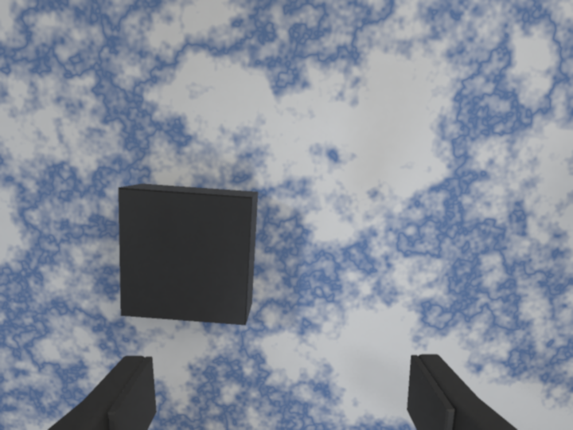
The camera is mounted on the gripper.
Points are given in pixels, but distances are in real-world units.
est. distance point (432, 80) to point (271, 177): 10.5cm.
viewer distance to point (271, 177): 19.5cm.
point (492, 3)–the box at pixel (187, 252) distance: 21.1cm.
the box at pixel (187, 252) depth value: 17.4cm.
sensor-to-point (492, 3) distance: 17.7cm.
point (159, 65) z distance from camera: 18.6cm.
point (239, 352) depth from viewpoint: 21.5cm.
